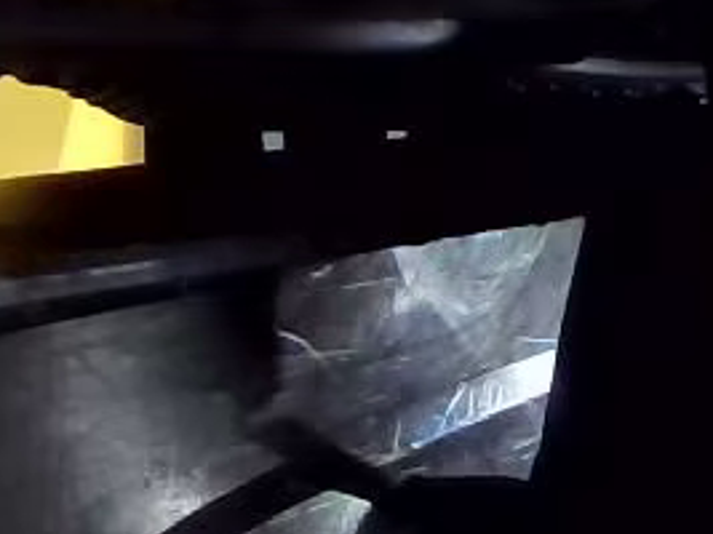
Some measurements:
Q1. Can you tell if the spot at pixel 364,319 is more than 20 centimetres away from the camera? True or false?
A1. false

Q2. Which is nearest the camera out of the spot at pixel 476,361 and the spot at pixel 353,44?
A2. It looks like the spot at pixel 353,44 is nearer.

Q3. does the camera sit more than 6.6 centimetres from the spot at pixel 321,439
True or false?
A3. true

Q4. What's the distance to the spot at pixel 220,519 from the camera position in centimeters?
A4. The spot at pixel 220,519 sits about 8.7 centimetres away.

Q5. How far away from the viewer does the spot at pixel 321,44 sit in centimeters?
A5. The spot at pixel 321,44 sits about 6.0 centimetres away.

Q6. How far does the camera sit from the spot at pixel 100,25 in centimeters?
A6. It's roughly 5.6 centimetres from the lens.

